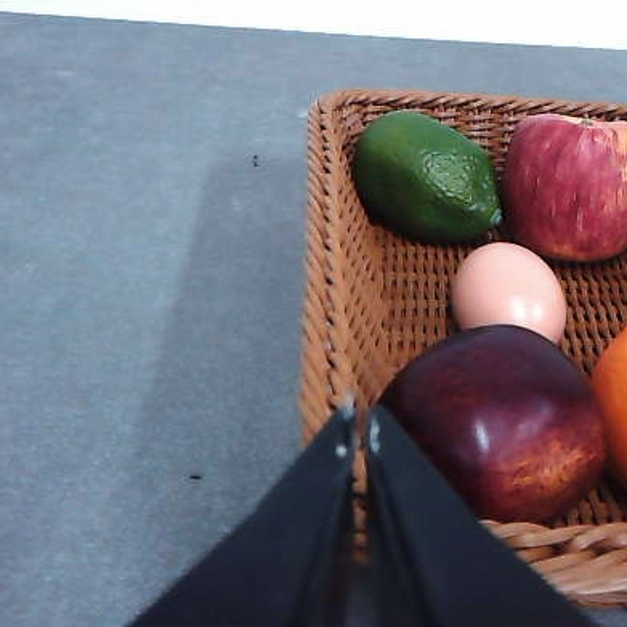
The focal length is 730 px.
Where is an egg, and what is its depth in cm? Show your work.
Location: (507, 289)
Edge pixels: (453, 280), (565, 299)
Size in the image = sqrt((565 - 453)^2 + (299 - 280)^2) = 114 px
Actual size: about 4.5 cm
Depth = focal length * actual size / size in the image = 730 * 4.5 / 114 = 28.8 cm
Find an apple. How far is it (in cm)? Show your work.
Location: (579, 186)
Edge pixels: (569, 261), (584, 119)
Size in the image = sqrt((584 - 569)^2 + (261 - 119)^2) = 143 px
Actual size: about 6.7 cm
Depth = focal length * actual size / size in the image = 730 * 6.7 / 143 = 34.2 cm
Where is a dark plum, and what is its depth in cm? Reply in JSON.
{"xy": [505, 419], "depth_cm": 19.9}
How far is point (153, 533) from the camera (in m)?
0.237
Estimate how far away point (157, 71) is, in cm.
58.6
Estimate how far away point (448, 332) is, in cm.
32.1
